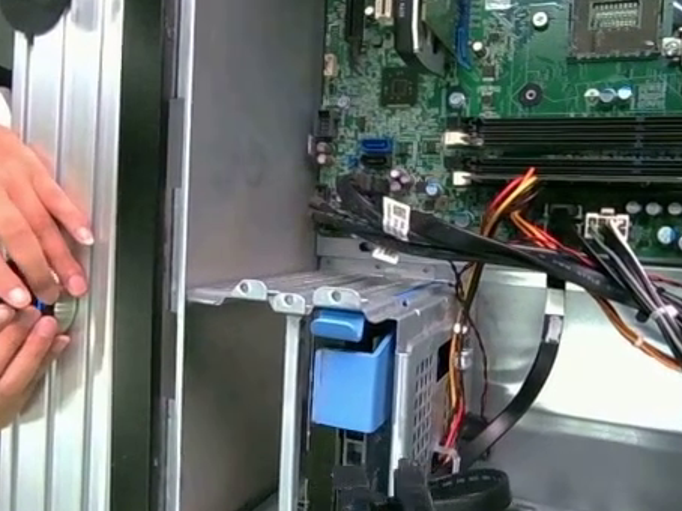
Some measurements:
If I'm looking through this camera, how far away is the point at 236,32 (centimetres)? Use a full sentence. Relative to the camera, the point at 236,32 sits at a depth of 26.6 cm.
Of the point at 588,111 and the point at 616,271, which has the smaller depth? Use a full sentence. Between the point at 588,111 and the point at 616,271, the lens is nearest to the point at 616,271.
is the point at 379,188 behind the point at 102,38 depth-wise no
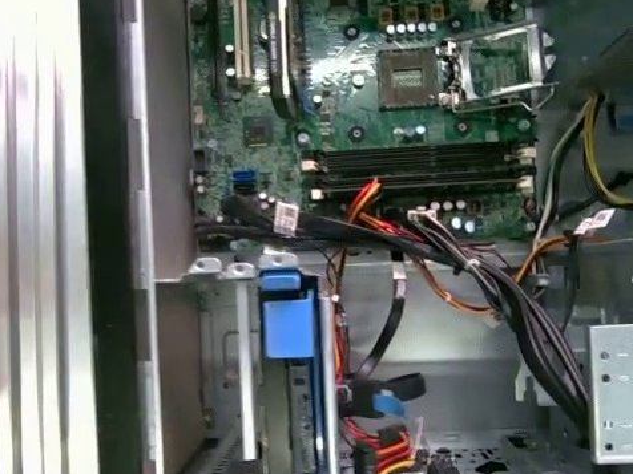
If I'm looking through this camera, how far away is the point at 355,409 (centimetres)? Use a full sentence. Relative to the camera, the point at 355,409 sits at a depth of 19.8 cm.
Of the point at 460,32 and the point at 607,60, which has the smaller depth? Use a full sentence. Between the point at 460,32 and the point at 607,60, the lens is nearest to the point at 607,60.
is the point at 209,387 behind the point at 317,315 depth-wise yes
